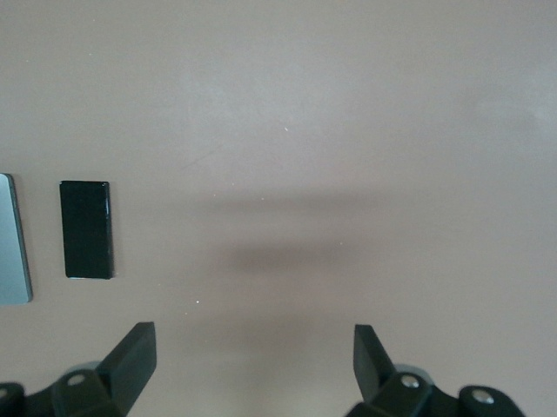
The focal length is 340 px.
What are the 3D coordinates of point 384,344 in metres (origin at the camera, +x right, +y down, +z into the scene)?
(0.181, 0.236, 0.587)

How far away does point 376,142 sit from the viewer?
0.523 metres

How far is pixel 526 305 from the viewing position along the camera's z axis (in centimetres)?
58.2

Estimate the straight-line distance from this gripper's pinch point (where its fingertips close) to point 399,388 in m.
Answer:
0.078

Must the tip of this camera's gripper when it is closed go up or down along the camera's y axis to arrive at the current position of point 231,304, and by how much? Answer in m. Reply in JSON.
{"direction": "down", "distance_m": 0.099}

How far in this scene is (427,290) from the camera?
0.571 meters

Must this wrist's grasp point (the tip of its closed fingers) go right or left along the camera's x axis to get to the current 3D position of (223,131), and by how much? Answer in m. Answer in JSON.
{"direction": "left", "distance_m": 0.077}

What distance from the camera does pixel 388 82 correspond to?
1.666 ft

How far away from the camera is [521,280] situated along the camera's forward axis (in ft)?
1.882

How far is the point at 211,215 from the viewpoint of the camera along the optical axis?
536mm

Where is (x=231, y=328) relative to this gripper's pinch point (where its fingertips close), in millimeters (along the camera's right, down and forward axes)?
(-72, 143, 409)

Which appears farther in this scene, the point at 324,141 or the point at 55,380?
the point at 55,380

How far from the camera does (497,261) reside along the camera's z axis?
566 mm

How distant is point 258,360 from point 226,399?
0.097 meters

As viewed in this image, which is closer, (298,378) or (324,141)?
(324,141)

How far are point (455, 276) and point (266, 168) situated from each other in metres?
0.367

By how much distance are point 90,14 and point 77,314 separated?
1.537ft

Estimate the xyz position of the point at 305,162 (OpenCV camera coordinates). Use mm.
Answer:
(39, -73, 526)

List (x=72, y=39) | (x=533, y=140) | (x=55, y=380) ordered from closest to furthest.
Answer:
(x=72, y=39) → (x=533, y=140) → (x=55, y=380)

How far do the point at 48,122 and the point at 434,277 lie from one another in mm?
662

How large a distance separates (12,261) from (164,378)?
0.315 metres

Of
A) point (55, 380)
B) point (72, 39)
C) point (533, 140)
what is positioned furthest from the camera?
point (55, 380)

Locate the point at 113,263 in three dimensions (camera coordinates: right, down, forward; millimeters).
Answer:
(-272, 88, 545)

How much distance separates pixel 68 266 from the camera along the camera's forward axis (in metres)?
0.541

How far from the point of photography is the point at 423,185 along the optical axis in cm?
53.8

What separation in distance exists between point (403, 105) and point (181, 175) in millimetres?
359

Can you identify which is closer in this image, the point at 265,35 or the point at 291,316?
the point at 265,35
